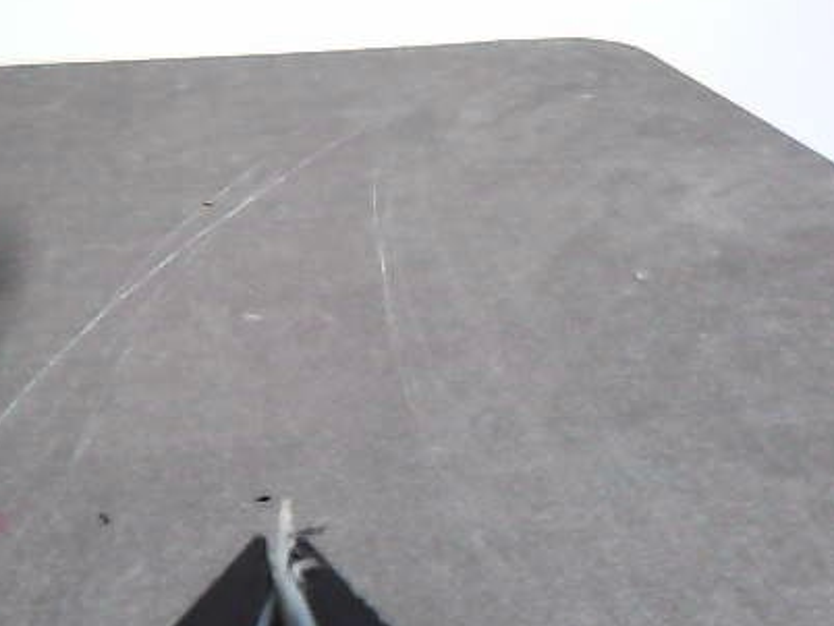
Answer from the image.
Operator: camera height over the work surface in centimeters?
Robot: 21.1cm
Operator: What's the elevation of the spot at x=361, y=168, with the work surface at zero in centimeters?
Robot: 0.0cm
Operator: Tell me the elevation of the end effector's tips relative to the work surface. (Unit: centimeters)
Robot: 11.4cm
